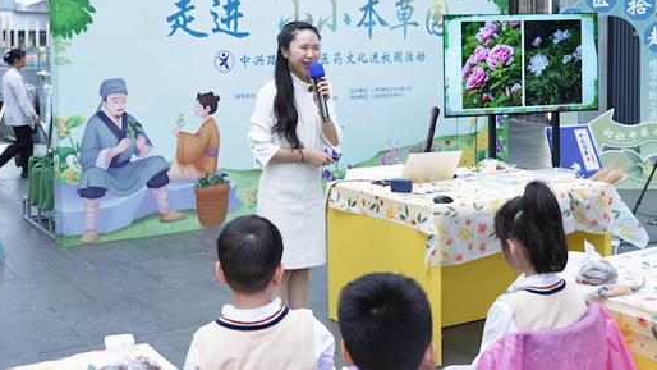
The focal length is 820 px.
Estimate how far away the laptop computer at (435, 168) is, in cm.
390.8
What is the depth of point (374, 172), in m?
4.035
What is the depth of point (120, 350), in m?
1.942
